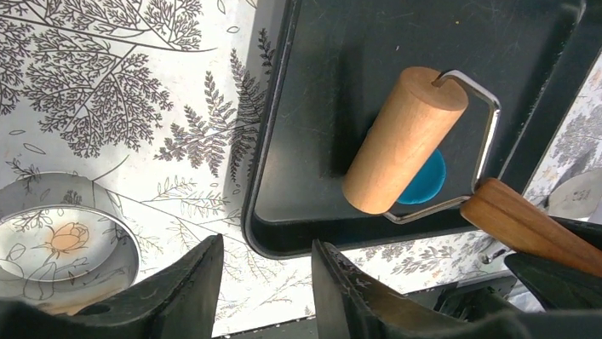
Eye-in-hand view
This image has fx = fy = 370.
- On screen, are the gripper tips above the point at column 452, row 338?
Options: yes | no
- yes
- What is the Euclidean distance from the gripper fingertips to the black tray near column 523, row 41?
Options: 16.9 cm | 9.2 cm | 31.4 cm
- 31.4 cm
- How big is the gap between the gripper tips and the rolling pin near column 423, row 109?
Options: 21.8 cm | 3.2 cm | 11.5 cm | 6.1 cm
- 11.5 cm
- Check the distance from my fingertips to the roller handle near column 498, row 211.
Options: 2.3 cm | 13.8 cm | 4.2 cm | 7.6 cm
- 13.8 cm
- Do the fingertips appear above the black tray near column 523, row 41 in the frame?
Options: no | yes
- no
